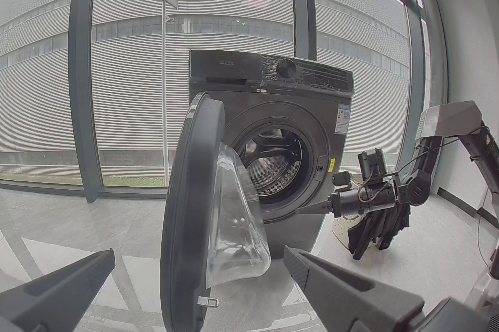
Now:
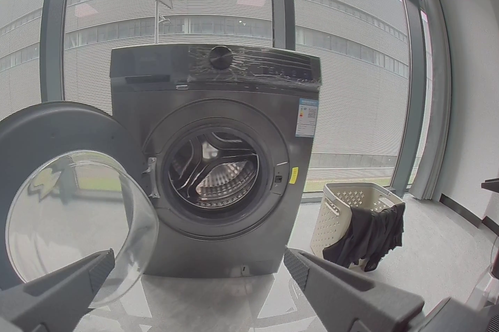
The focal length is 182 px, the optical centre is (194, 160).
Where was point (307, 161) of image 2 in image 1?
[341, 154]
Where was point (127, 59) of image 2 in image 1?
[207, 62]
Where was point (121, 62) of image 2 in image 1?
[201, 63]
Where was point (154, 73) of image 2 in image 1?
[233, 76]
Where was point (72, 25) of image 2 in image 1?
[100, 22]
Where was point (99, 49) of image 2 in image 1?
[131, 47]
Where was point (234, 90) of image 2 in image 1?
[294, 95]
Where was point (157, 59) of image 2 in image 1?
[235, 64]
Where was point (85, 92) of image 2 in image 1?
[115, 89]
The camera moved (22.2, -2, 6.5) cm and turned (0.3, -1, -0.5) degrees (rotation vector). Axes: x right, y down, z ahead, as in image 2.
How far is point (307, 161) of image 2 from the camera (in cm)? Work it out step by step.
Match in image 1: (341, 154)
Lens distortion: too large to triangulate
Depth ≈ 50.1 cm
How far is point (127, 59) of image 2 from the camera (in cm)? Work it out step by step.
Match in image 1: (207, 62)
Lens distortion: too large to triangulate
Depth ≈ 42.2 cm
